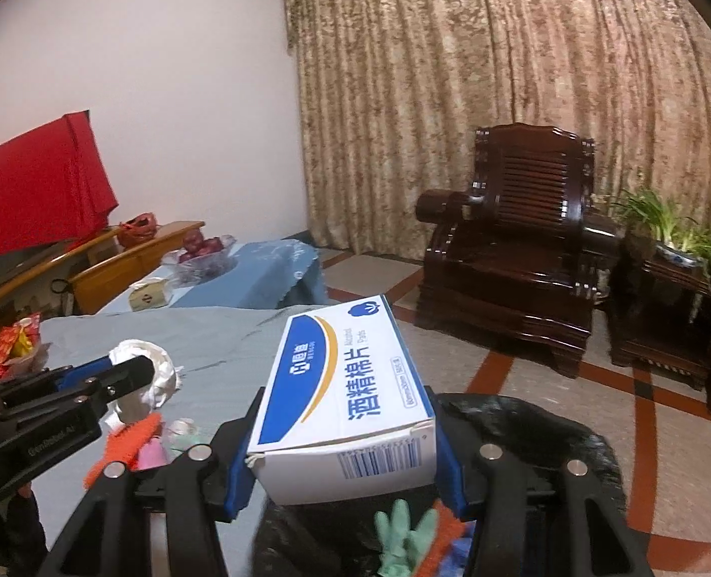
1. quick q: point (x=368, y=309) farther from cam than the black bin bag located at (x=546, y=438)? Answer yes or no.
No
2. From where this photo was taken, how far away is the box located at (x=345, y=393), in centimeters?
9.3 cm
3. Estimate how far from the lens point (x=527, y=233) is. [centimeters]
146.5 cm
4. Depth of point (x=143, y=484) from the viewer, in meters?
0.056 m
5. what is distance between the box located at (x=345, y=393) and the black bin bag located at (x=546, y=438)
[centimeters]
30.3 cm
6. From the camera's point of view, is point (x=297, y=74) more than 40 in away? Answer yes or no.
Yes
